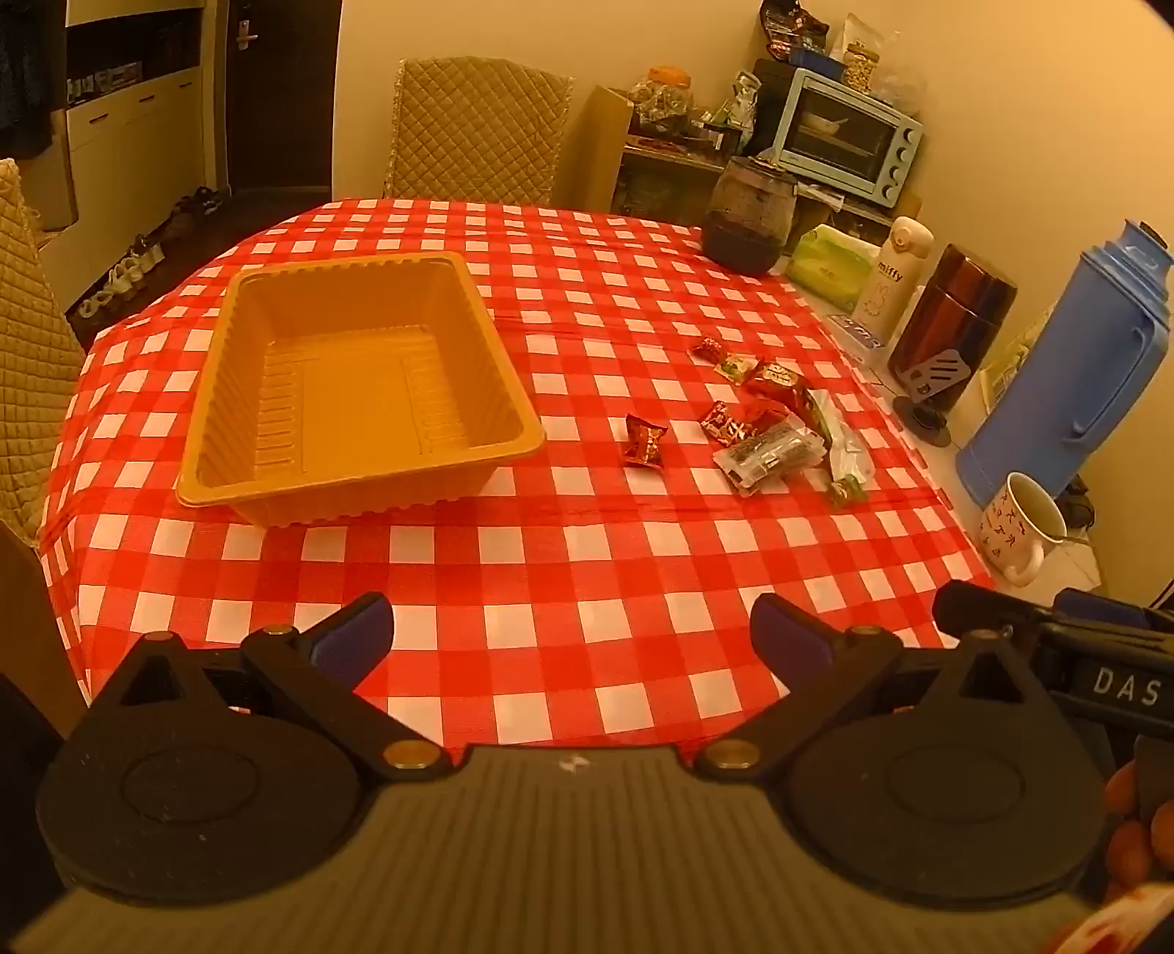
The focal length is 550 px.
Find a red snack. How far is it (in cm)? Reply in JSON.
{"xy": [642, 448], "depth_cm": 41.4}
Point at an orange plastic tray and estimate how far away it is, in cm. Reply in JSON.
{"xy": [356, 385], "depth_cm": 42.6}
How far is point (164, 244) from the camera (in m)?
2.044
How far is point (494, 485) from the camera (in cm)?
37.7
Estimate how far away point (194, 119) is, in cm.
203.9
